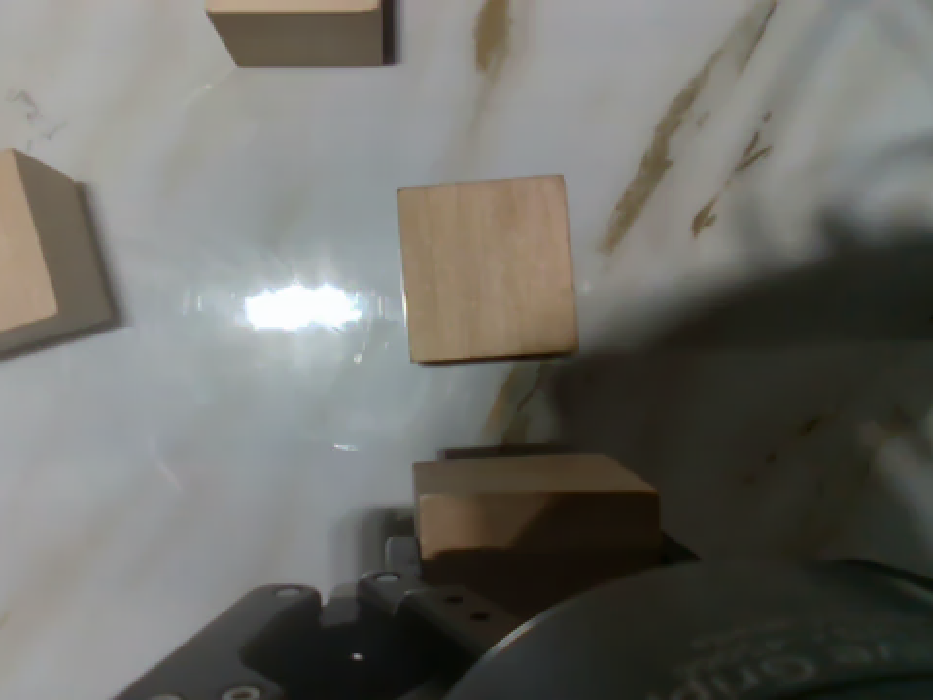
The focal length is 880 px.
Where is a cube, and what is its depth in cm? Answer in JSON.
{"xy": [276, 32], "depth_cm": 26.8}
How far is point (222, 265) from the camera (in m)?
0.299
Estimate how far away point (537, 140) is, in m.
0.296
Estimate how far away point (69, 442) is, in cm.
30.0
